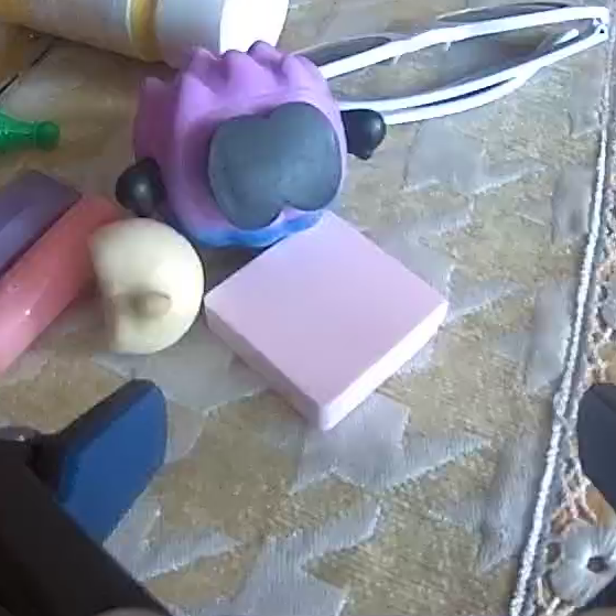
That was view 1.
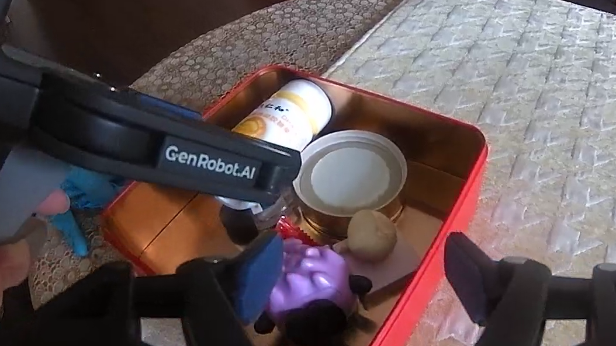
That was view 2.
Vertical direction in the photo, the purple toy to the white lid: up.
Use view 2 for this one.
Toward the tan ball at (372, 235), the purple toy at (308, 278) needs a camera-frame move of 3.2cm to the right, 1.6cm up and 3.1cm forward.
